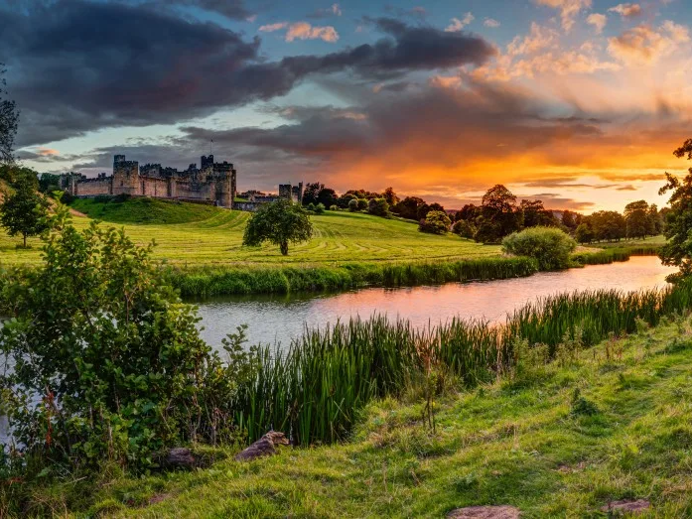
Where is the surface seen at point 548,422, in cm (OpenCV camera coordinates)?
(293, 235, 842)

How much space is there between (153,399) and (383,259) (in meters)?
39.9

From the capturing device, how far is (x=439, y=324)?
1532 centimetres

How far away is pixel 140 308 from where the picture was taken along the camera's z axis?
927cm

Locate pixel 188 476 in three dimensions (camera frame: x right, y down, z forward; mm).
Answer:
(-1963, 2738, 7756)

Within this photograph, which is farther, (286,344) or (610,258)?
(610,258)

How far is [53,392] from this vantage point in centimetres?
888

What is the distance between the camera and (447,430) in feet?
29.0

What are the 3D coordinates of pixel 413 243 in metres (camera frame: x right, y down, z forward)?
(8.71, -2.01, 75.83)

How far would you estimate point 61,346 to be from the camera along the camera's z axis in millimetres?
8725

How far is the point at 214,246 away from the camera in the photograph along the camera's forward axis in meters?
55.6

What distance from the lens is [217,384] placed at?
389 inches

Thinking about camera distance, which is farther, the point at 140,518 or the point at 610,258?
the point at 610,258

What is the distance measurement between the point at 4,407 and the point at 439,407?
21.6 feet

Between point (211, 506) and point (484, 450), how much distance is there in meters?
3.32

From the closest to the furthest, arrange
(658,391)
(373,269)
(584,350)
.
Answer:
(658,391) → (584,350) → (373,269)

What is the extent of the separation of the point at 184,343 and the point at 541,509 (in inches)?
222

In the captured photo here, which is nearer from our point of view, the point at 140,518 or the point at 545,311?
the point at 140,518

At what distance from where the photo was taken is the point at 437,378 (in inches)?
477

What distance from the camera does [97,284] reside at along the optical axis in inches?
351

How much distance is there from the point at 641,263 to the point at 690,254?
37.2 m

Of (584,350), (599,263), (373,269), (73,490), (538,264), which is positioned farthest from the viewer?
(599,263)

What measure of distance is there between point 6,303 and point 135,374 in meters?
2.01
